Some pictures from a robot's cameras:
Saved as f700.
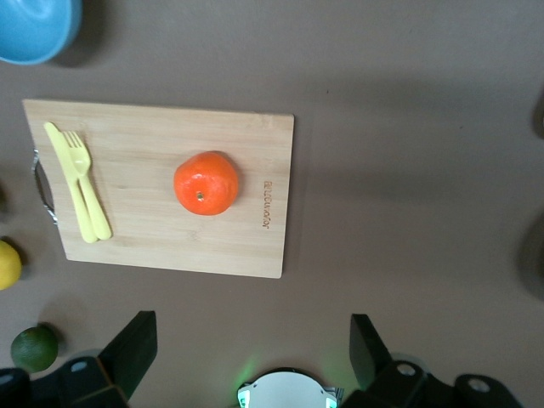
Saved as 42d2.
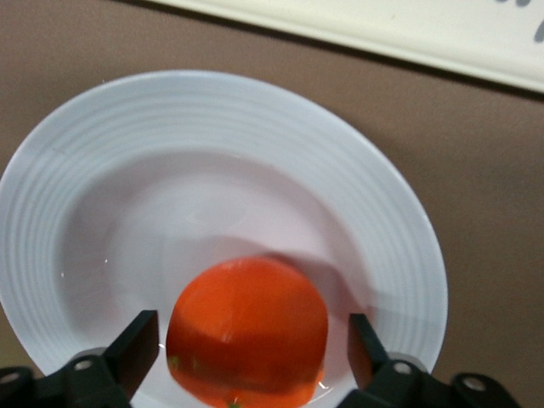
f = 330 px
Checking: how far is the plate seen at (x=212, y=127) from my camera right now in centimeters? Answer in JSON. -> {"value_cm": 13}
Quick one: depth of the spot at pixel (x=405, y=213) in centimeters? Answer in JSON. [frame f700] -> {"value_cm": 45}
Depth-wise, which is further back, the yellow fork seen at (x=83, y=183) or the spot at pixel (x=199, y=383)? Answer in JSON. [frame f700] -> {"value": "spot at pixel (x=199, y=383)"}
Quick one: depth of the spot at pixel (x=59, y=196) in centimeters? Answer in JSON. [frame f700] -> {"value_cm": 45}
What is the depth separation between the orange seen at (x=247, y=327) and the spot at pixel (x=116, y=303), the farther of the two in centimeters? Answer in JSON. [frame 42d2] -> {"value_cm": 5}
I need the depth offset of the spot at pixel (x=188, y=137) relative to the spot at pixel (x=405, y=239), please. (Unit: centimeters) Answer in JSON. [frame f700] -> {"value_cm": -6}
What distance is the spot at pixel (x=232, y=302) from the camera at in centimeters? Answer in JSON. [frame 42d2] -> {"value_cm": 13}
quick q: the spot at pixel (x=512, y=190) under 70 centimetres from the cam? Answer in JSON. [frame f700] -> {"value": true}
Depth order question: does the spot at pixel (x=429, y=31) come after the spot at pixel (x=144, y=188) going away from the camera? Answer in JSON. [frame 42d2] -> {"value": false}
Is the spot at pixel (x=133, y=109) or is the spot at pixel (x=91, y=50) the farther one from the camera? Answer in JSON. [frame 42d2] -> {"value": "spot at pixel (x=91, y=50)"}
